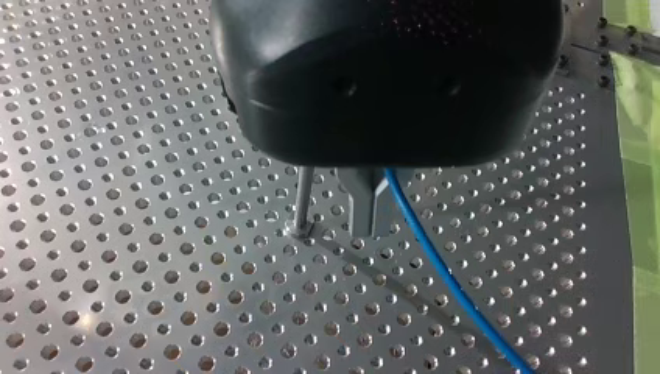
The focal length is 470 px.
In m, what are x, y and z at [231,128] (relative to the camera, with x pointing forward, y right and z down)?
(0.348, -0.077, -0.054)

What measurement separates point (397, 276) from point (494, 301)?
6.3 centimetres

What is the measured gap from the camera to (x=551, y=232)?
1.100ft

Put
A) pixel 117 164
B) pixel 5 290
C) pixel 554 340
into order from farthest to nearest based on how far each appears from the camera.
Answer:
pixel 117 164 > pixel 554 340 > pixel 5 290

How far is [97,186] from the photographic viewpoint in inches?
12.18

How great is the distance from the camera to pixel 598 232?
1.117ft

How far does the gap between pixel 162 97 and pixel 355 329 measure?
0.225 meters

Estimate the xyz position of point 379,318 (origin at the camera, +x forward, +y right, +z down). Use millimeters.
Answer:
(286, 26, 71)

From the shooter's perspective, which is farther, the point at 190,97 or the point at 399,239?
the point at 190,97

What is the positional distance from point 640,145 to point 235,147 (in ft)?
1.076

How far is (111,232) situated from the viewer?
29.4 cm

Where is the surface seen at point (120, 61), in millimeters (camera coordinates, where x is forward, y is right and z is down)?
(369, -167, -109)

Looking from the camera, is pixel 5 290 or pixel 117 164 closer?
pixel 5 290

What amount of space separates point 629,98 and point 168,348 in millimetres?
421

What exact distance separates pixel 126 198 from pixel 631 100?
16.52 inches

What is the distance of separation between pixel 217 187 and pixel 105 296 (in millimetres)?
95

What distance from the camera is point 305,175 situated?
260 mm

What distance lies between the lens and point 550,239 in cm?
33.3

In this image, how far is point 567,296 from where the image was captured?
0.310 metres

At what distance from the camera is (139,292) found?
0.907 ft

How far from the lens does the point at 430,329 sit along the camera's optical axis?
11.52 inches

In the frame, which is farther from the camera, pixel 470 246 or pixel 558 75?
pixel 558 75

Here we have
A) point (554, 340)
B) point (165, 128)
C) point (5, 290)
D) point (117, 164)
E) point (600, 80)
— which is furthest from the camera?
point (600, 80)
